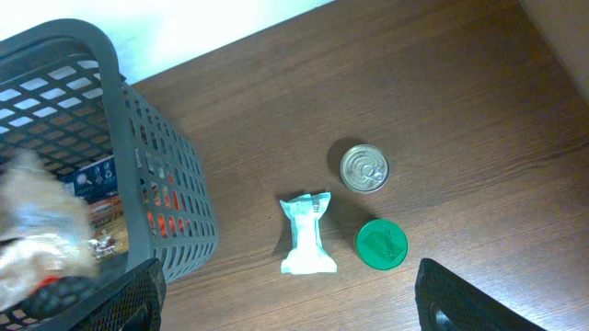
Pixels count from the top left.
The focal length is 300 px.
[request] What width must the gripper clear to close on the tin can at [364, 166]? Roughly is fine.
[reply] 7 cm.
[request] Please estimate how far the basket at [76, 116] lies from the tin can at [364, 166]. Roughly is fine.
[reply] 42 cm.
